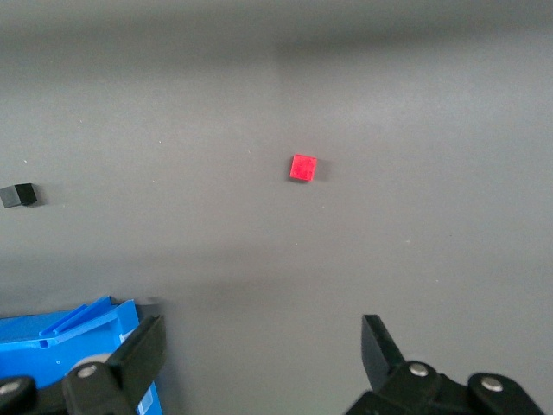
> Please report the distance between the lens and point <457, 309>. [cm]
~56.9cm
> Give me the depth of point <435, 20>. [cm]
~49.8cm
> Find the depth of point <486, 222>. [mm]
~540mm
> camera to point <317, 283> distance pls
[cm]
~58.5cm
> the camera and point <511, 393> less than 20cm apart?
yep
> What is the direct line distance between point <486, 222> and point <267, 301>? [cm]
~39.1cm
